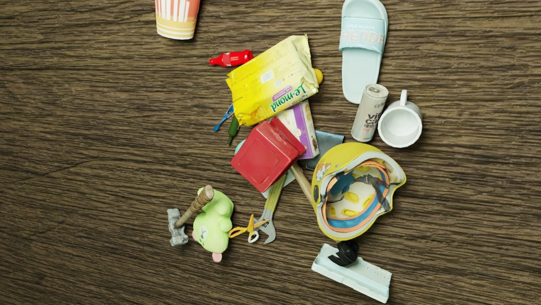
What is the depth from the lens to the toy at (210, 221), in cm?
115.6
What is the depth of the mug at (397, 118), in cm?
87.8
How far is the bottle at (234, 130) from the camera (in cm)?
108.4
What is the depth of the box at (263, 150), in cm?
98.2
